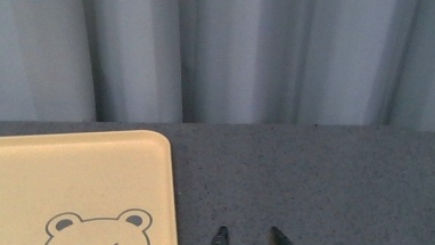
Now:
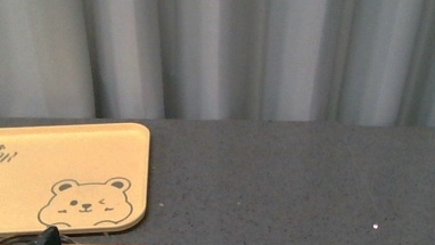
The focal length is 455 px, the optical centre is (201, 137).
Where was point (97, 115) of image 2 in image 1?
[98, 118]
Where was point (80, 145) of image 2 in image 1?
[80, 161]
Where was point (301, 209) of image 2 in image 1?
out of view
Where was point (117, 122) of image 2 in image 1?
[126, 129]
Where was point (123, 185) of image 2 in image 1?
[142, 220]
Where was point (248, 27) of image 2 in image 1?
[292, 9]
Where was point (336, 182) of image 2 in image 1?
[418, 213]
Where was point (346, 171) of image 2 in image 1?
[426, 196]
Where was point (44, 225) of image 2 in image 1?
out of view
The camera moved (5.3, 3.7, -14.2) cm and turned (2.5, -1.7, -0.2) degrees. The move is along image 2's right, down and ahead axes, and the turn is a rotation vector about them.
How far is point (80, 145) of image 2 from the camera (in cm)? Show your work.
Match in image 1: (80, 161)
Lens distortion: small
Corrected for the turn = (80, 161) rotated by (-2.5, 1.7, 0.2) degrees = (94, 180)
Disparity in y = 180 - 145 = 35 px
Pixels from centre = 180 - 137 = 43 px
Depth = (focal length × move down - pixels from centre × move ahead) / disparity = (455 × 3.7 - 43 × (-14.2)) / 35 = (1683.5 - (-610.6)) / 35 = 2294.1 / 35 = 65.5 cm
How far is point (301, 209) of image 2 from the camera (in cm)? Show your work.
Match in image 1: out of view, so can't triangulate
Depth ≈ 52.2 cm
